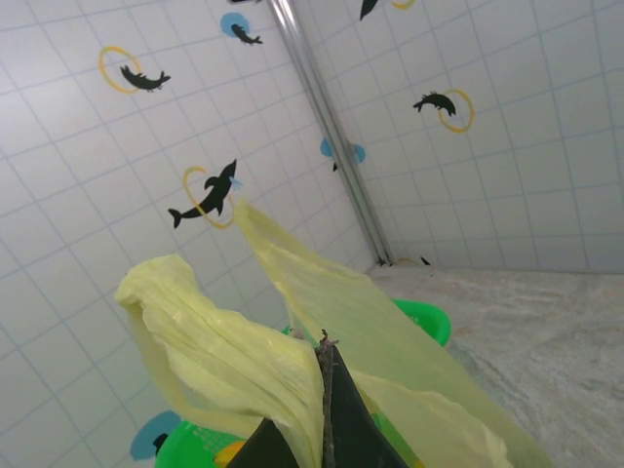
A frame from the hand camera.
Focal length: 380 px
[INFO] pixel <235, 40> depth estimate (centimetres): 76.2
[INFO] pixel <505, 250> depth (from camera) (centimetres): 76.4
[INFO] pixel <49, 285> distance from viewpoint (centimetres): 54.9
[INFO] estimated depth of pixel <382, 58> (centimetres): 74.2
[INFO] deeper of pixel <595, 143> and pixel <525, 371>: pixel <595, 143>
[INFO] pixel <519, 113> depth (from camera) (centimetres): 62.8
